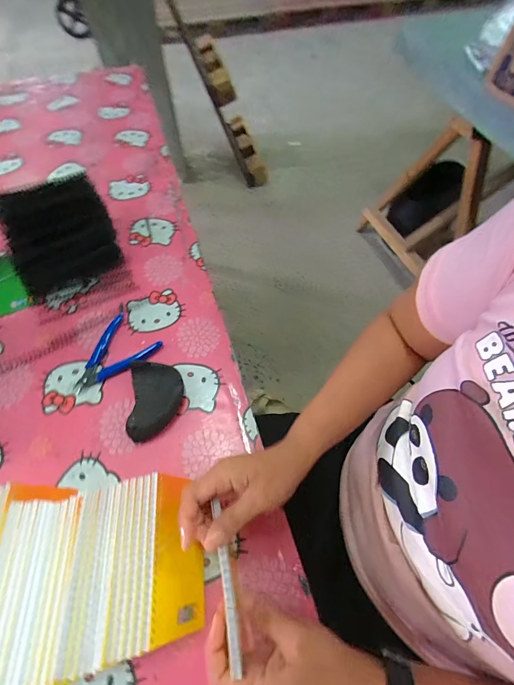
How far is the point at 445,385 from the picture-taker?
261 millimetres

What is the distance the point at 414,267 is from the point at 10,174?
1.440 m

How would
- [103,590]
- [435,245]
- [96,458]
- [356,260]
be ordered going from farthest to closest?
[356,260], [435,245], [96,458], [103,590]

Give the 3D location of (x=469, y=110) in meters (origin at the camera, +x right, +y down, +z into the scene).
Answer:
(0.557, -0.609, 0.873)

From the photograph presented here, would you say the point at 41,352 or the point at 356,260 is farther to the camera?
the point at 356,260

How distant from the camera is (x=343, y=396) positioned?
13.68 inches

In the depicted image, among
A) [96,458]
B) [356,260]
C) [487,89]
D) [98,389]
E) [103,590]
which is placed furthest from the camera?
[356,260]

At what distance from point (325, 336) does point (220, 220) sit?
86.8cm

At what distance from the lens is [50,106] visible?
83.4 cm

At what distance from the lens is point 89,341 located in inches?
19.08

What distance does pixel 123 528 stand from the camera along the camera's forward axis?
0.299 metres

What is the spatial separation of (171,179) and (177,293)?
0.296m

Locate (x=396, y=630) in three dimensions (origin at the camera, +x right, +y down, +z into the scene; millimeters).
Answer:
(144, 296, 343)

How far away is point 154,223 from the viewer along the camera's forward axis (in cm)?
61.5

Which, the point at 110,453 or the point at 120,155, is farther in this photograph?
the point at 120,155

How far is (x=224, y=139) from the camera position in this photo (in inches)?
77.81

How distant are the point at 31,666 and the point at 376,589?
1.028 ft

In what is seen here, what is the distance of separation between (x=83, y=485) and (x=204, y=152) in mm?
2169

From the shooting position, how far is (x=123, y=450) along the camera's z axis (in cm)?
40.4

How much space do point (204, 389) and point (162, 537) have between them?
0.186 meters

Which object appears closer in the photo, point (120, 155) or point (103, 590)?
point (103, 590)

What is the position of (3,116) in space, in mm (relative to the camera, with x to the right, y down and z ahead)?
(-602, -538, 793)

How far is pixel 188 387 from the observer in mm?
448
